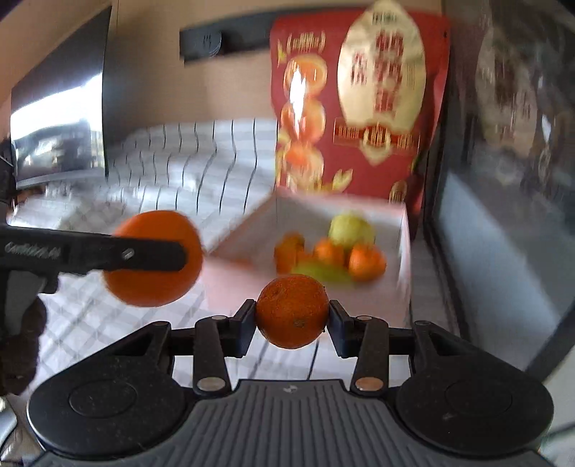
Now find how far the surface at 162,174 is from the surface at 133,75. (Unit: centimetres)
29.1 cm
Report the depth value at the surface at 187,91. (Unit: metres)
0.483 m
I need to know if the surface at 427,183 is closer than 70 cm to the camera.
yes
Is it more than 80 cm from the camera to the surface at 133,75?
no
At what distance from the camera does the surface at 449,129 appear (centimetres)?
32.2 cm
